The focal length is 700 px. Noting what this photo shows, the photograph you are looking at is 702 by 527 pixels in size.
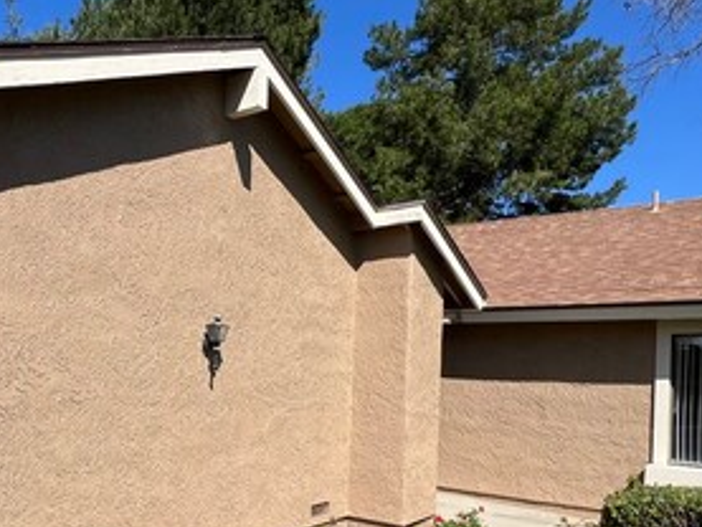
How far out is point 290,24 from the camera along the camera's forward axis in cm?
2129

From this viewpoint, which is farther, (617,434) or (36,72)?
(617,434)

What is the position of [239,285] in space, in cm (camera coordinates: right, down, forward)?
(-128, 25, 777)

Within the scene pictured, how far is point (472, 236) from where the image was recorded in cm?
1659

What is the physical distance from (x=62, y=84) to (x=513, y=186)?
22221 millimetres

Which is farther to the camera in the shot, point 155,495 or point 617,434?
point 617,434

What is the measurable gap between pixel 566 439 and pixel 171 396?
26.1 feet

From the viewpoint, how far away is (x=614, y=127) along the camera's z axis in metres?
27.6

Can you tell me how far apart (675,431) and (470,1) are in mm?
19050

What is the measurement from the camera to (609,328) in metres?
12.4

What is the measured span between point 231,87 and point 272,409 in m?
3.65

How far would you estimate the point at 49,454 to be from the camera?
521cm

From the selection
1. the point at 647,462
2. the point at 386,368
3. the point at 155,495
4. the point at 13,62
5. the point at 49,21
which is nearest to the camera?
the point at 13,62

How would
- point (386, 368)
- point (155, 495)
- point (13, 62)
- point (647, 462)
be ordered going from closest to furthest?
point (13, 62) → point (155, 495) → point (386, 368) → point (647, 462)

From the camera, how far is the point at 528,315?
12.6m

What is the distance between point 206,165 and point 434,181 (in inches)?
769

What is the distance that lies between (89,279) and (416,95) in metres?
21.5

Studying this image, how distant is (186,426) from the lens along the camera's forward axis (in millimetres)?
6822

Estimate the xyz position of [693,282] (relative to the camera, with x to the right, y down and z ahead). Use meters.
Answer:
(4.81, 0.41, 11.87)

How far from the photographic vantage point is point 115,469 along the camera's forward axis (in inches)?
232

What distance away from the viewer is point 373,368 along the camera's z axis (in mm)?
9656

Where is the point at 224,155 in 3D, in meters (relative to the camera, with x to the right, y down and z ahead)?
(-1.42, -1.14, 7.70)

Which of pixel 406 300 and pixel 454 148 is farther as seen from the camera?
pixel 454 148
